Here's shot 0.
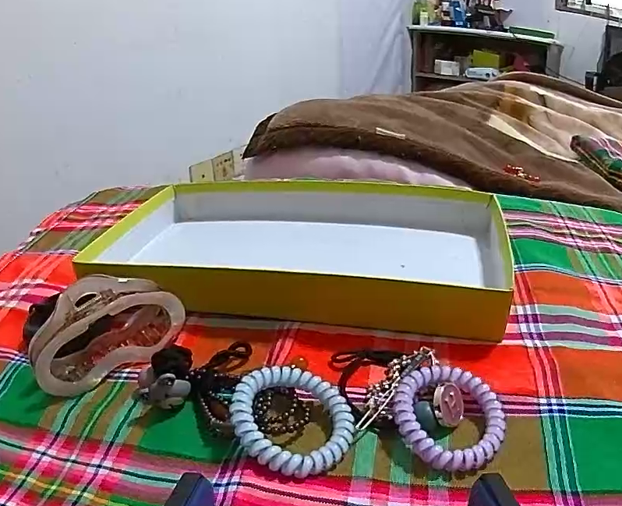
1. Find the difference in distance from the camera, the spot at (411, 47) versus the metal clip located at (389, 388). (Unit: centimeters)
210.7
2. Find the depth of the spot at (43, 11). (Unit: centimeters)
85.6
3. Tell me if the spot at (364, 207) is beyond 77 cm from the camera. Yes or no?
No.
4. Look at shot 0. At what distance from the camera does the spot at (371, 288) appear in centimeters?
25.2
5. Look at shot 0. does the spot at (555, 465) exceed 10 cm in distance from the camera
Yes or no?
Yes.
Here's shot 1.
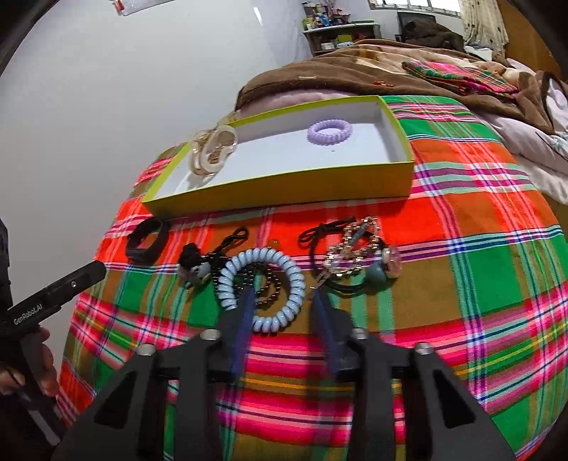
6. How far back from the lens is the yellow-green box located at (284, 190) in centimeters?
16.8
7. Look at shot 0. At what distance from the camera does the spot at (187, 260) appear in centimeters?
35.7
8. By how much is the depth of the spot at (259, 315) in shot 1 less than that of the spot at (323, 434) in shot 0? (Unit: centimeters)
6.6
